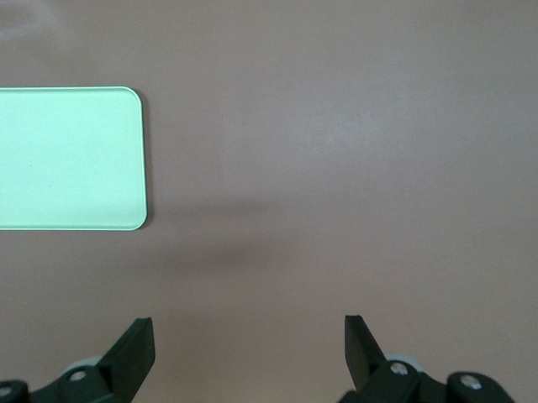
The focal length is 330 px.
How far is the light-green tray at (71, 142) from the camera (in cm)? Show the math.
Real size ≈ 26.7 cm
Edges: (73, 88), (73, 229)
Size in pixels = 229 − 88 = 141 px
Depth = focal length × real size / size in pixels = 330 × 26.7 / 141 = 62.5 cm
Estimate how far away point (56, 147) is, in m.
0.610
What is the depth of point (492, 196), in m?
0.590
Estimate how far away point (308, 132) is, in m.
0.590
